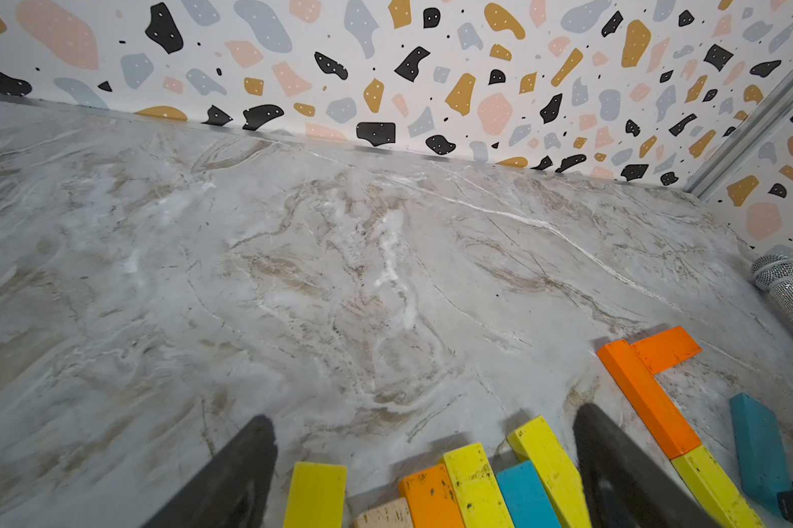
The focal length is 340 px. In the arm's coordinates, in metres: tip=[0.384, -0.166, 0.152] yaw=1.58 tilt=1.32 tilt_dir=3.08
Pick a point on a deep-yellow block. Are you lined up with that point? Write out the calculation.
Deep-yellow block: pixel (483, 508)
Where the gripper would land if it went straight down: below the picture
Error right in the picture ≈ 0.079 m
Error up in the picture ≈ 0.013 m
Picture right, in the arm's axes = (cos(yaw), sin(yaw)) = (cos(1.58), sin(1.58)) = (-0.009, 1.000)
Picture up, in the arm's axes = (-sin(yaw), cos(yaw)) = (-1.000, -0.009)
Move = error right × picture right + error up × picture up = 0.079 × (-0.009, 1.000) + 0.013 × (-1.000, -0.009) = (-0.014, 0.079) m
Target = tip + move = (0.384, -0.166) + (-0.014, 0.079) = (0.370, -0.087) m
Length of the move = √((-0.014)² + 0.079²) = 0.080 m
Lined up (within 0.02 m)? 0.080 ≥ 0.02, so no
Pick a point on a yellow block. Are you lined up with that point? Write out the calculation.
Yellow block: pixel (534, 440)
Where the gripper would land if it went straight down: below the picture
Error right in the picture ≈ 0.123 m
Error up in the picture ≈ 0.052 m
Picture right, in the arm's axes = (cos(yaw), sin(yaw)) = (cos(1.58), sin(1.58)) = (-0.009, 1.000)
Picture up, in the arm's axes = (-sin(yaw), cos(yaw)) = (-1.000, -0.009)
Move = error right × picture right + error up × picture up = 0.123 × (-0.009, 1.000) + 0.052 × (-1.000, -0.009) = (-0.053, 0.123) m
Target = tip + move = (0.384, -0.166) + (-0.053, 0.123) = (0.331, -0.043) m
Length of the move = √((-0.053)² + 0.123²) = 0.134 m
Lined up (within 0.02 m)? 0.134 ≥ 0.02, so no
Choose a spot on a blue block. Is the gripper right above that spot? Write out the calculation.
Blue block: pixel (762, 461)
Where the gripper would land if it went straight down: below the picture
Error right in the picture ≈ 0.334 m
Error up in the picture ≈ 0.057 m
Picture right, in the arm's axes = (cos(yaw), sin(yaw)) = (cos(1.58), sin(1.58)) = (-0.009, 1.000)
Picture up, in the arm's axes = (-sin(yaw), cos(yaw)) = (-1.000, -0.009)
Move = error right × picture right + error up × picture up = 0.334 × (-0.009, 1.000) + 0.057 × (-1.000, -0.009) = (-0.060, 0.333) m
Target = tip + move = (0.384, -0.166) + (-0.060, 0.333) = (0.324, 0.167) m
Length of the move = √((-0.060)² + 0.333²) = 0.338 m
Lined up (within 0.02 m)? 0.338 ≥ 0.02, so no
